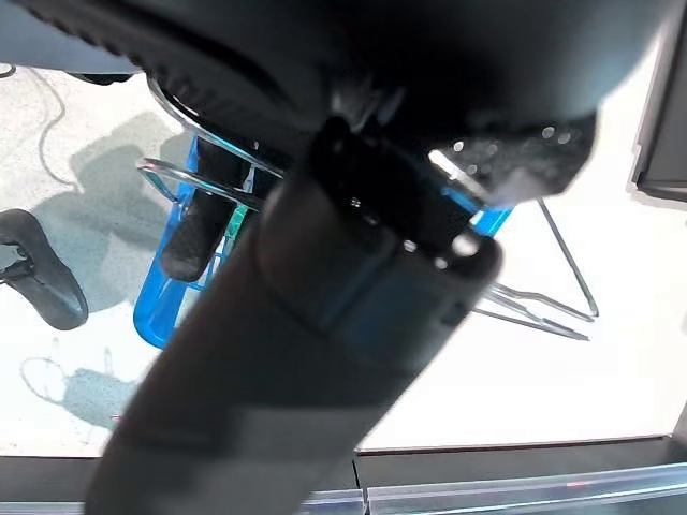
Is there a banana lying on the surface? No, there's no banana in view.
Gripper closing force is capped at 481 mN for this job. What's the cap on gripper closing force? 481 mN
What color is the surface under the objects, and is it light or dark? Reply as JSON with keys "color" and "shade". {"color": "white", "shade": "light"}
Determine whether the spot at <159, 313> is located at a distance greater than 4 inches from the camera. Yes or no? Yes.
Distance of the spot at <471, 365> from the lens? ~24.0 inches.
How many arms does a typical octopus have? A typical octopus has eight arms.
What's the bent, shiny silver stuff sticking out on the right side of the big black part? It's thin metal wire, bent into what looks like a handle.
